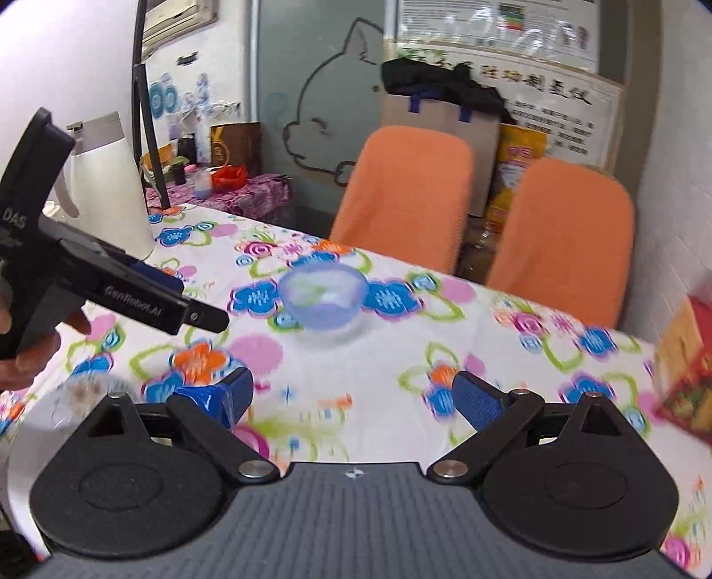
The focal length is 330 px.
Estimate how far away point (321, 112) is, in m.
1.42
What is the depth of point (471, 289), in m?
0.45
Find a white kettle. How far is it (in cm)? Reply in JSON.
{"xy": [111, 195], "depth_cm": 38.4}
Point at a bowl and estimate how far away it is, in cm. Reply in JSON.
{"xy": [322, 295], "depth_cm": 41.1}
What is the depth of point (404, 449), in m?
0.25
